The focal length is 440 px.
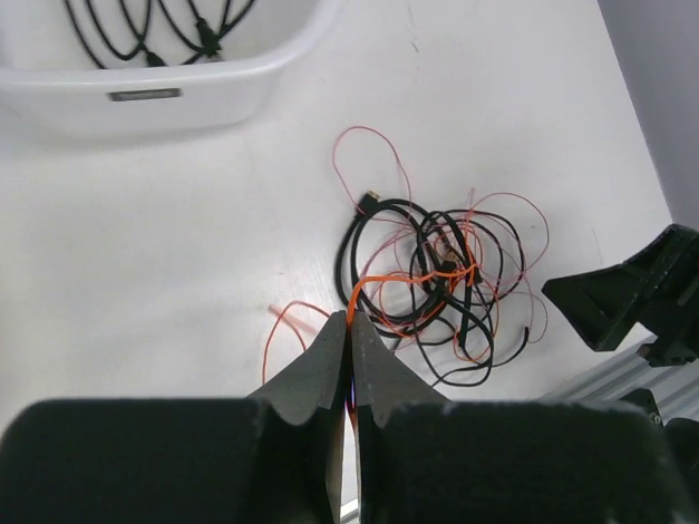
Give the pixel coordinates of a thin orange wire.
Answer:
(390,279)

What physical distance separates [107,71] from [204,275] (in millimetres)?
181

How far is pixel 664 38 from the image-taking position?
0.575 m

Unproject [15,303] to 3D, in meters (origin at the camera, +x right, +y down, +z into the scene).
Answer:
(-0.267, 0.033, 0.348)

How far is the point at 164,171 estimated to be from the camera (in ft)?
1.289

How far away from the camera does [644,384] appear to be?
526mm

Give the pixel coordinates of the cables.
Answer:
(440, 281)

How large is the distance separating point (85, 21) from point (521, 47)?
46.6 cm

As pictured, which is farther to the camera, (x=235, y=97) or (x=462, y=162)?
(x=462, y=162)

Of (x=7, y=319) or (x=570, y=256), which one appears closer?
(x=7, y=319)

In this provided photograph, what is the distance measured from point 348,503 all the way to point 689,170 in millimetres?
707

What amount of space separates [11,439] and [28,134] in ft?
1.399

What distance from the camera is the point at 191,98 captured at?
322 millimetres

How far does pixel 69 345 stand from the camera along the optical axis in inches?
13.99

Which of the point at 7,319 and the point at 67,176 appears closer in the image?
the point at 7,319

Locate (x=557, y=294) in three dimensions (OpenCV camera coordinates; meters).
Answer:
(0.173, 0.027, 0.358)

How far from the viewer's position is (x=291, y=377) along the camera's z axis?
0.293ft

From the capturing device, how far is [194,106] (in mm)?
339

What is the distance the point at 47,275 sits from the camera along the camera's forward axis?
0.357 m
